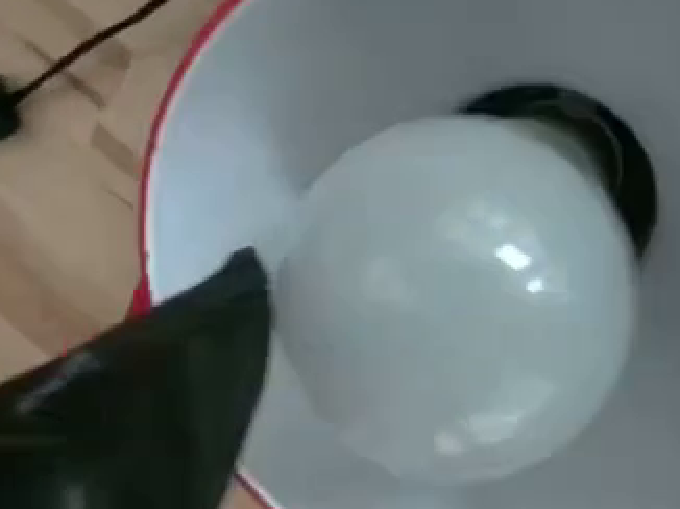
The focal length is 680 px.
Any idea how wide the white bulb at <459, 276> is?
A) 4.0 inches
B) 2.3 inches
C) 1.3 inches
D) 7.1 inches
B) 2.3 inches
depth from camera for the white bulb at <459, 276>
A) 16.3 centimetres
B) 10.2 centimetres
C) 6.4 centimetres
B) 10.2 centimetres
